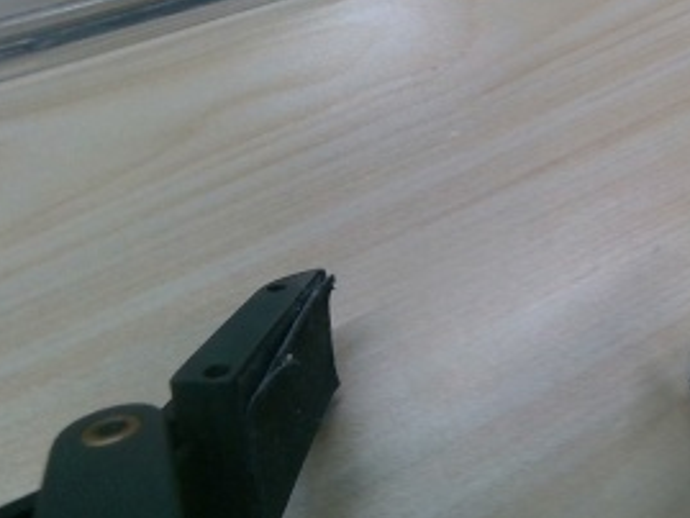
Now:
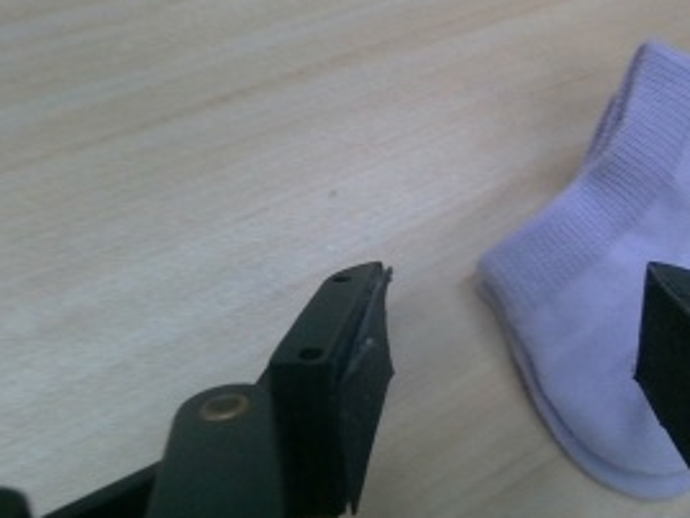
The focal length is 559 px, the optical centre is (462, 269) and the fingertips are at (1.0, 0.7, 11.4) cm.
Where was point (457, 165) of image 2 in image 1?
out of view
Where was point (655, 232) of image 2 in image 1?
out of view
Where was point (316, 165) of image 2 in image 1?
[636, 224]
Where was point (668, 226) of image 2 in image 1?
out of view
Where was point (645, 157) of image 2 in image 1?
out of view
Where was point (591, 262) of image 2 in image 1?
out of view
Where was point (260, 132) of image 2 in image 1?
[578, 196]
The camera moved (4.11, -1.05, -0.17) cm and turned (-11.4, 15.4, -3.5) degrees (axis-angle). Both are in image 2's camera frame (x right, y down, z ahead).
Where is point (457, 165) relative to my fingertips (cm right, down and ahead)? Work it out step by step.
In image 1: out of view, so can't triangulate
Depth: about 14.6 cm
Right of the camera = (x - centre x) * depth / focal length = (457 - 462) * 14.6 / 559 = -0.1 cm
Down from the camera = (y - centre y) * depth / focal length = (165 - 269) * 14.6 / 559 = -2.7 cm
Offset = (right, down, depth) - fingertips = (-0.1, -2.7, 14.6) - (1.0, 0.7, 11.4) = (-1.1, -3.4, 3.2) cm
Between the fingers? no
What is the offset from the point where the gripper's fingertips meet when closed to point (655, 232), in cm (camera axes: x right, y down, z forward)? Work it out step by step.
In image 1: out of view, so can't triangulate
Depth: about 14.3 cm
Right of the camera = (x - centre x) * depth / focal length = (655 - 462) * 14.3 / 559 = 4.9 cm
Down from the camera = (y - centre y) * depth / focal length = (232 - 269) * 14.3 / 559 = -0.9 cm
Offset = (right, down, depth) - fingertips = (4.9, -0.9, 14.3) - (1.0, 0.7, 11.4) = (3.9, -1.6, 2.9) cm
Between the fingers? no
